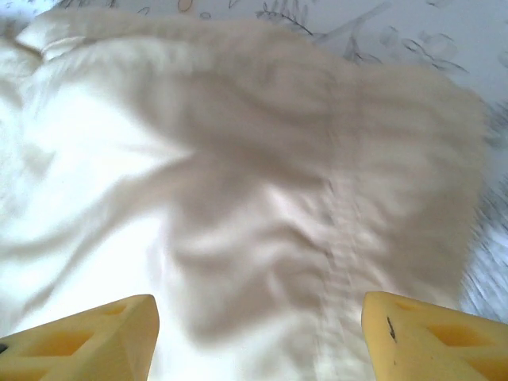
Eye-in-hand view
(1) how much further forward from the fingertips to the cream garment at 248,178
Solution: 5.2 centimetres.
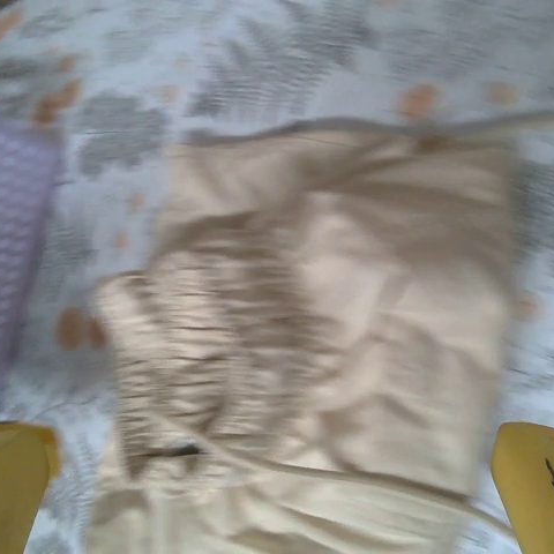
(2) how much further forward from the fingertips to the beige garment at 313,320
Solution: 11.2 centimetres.
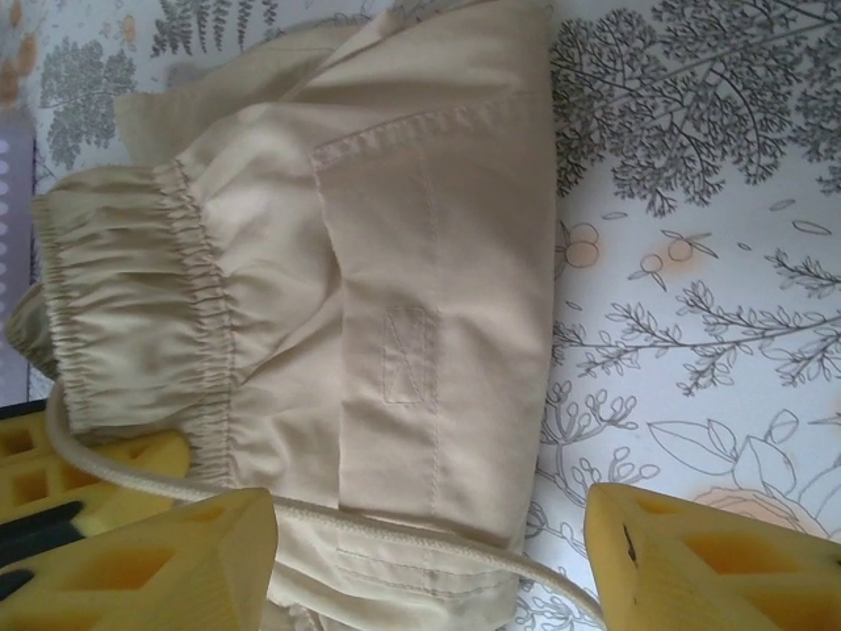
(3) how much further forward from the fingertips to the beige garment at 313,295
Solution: 7.1 centimetres.
